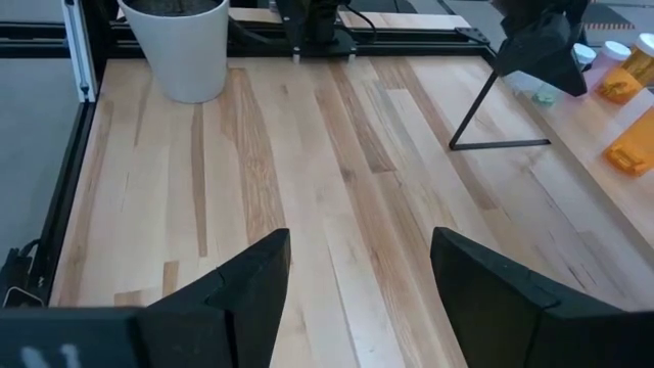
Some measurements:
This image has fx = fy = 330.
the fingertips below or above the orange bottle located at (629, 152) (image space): below
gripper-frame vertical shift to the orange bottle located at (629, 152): down by 2.4 cm
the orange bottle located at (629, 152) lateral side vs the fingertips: right
